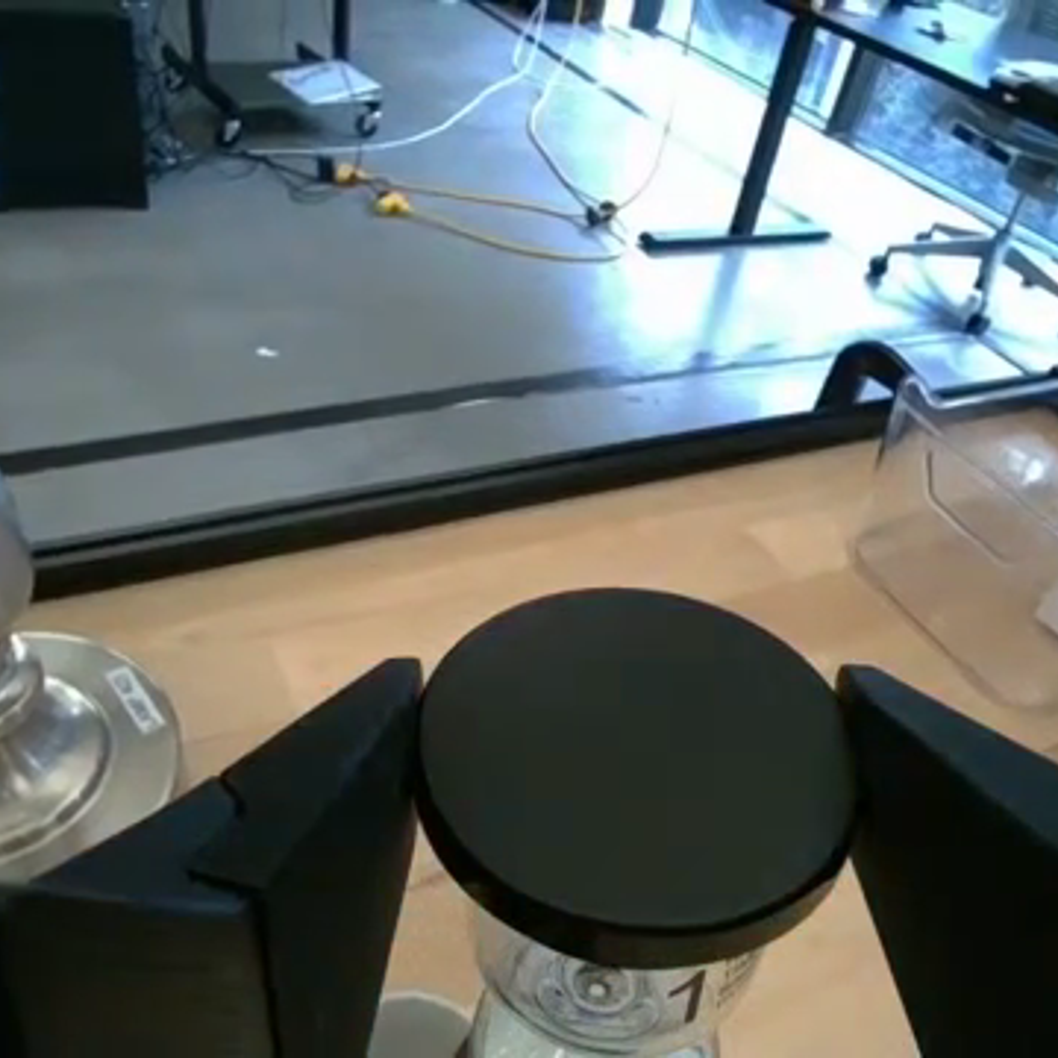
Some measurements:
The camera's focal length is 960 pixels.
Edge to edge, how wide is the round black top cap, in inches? 1.7 in
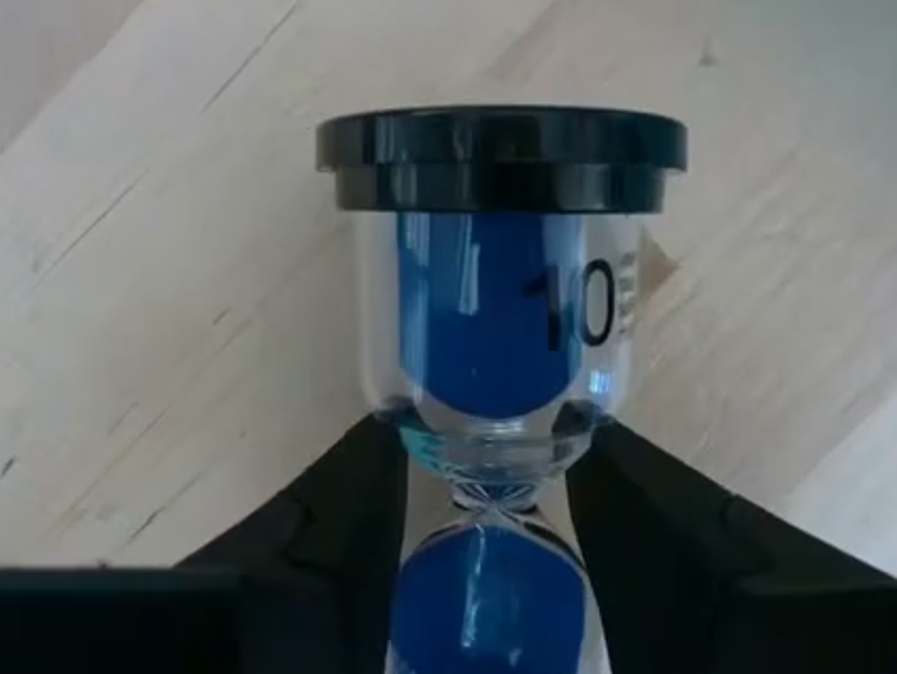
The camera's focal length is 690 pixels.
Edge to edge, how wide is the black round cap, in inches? 0.4 in
